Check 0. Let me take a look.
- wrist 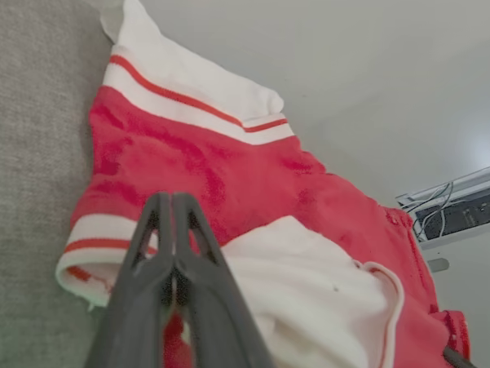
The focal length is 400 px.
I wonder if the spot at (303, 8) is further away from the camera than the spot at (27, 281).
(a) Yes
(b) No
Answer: a
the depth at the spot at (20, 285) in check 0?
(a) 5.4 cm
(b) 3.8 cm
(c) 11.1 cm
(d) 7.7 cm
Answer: c
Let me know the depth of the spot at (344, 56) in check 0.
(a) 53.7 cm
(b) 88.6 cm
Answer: a
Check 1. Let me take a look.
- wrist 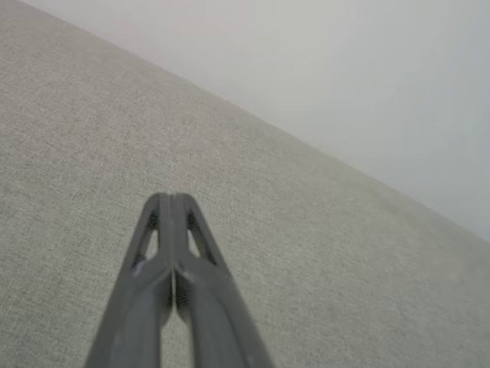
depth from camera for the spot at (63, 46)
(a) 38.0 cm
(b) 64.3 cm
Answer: a
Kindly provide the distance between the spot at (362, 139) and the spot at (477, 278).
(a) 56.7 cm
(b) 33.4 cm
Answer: b
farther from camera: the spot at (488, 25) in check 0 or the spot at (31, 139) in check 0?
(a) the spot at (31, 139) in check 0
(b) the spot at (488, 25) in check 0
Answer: b
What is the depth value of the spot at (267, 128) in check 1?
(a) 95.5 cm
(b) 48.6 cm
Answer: b
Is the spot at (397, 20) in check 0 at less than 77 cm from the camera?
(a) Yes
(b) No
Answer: a
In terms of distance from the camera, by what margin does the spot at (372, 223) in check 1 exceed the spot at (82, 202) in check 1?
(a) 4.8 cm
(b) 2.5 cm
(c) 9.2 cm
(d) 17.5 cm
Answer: d
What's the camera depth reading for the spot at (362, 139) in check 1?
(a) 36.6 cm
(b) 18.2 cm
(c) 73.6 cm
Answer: c
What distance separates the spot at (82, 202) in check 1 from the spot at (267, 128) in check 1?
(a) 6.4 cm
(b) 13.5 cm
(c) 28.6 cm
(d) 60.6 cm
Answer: c
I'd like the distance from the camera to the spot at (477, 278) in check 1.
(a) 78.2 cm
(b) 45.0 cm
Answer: b
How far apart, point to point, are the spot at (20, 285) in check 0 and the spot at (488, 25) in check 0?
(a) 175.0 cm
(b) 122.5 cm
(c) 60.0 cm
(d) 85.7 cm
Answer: c
